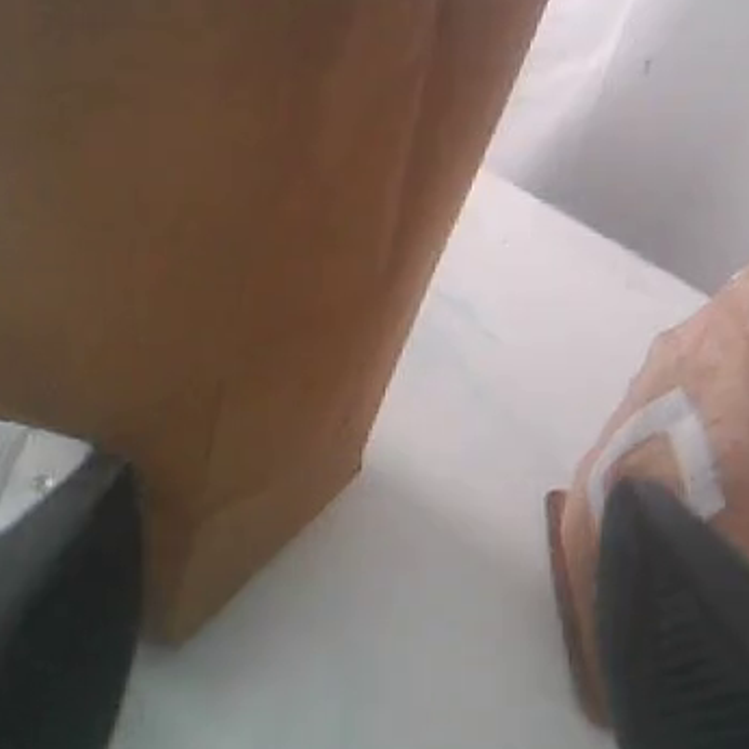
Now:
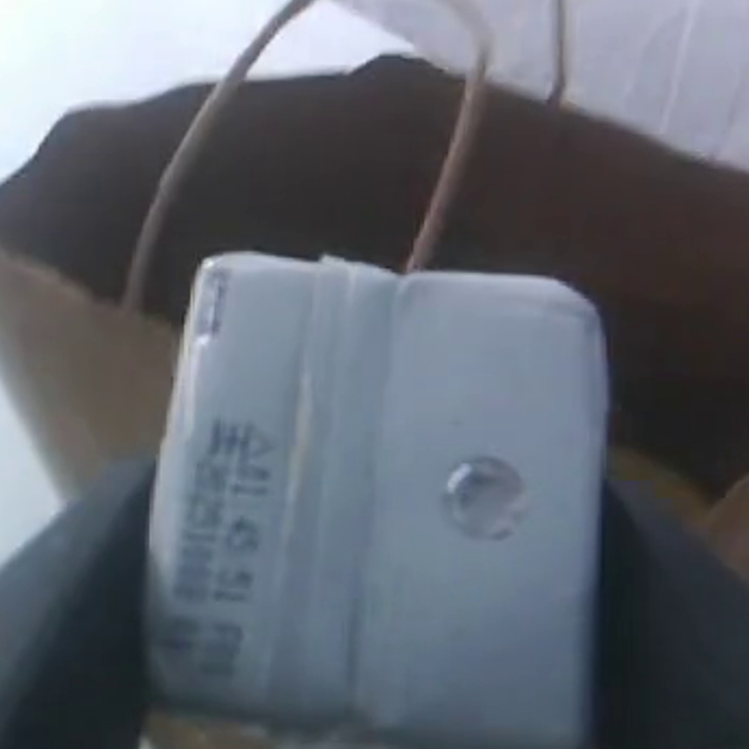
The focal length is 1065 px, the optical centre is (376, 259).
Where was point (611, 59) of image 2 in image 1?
hidden
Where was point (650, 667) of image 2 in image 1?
on the gripper
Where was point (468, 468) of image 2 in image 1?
out of view
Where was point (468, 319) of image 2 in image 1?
out of view
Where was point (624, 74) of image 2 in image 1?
hidden
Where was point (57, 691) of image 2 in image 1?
on the gripper
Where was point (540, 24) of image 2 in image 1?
out of view
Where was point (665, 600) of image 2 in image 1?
on the gripper
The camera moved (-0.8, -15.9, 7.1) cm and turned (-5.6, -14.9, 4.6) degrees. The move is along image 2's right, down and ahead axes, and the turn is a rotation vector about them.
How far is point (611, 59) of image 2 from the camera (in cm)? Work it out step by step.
In image 1: hidden, so can't triangulate
Depth by eye ≈ 83.5 cm
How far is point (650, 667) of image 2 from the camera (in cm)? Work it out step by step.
In image 1: it moves with the camera, so can't triangulate
Depth by eye ≈ 9.2 cm
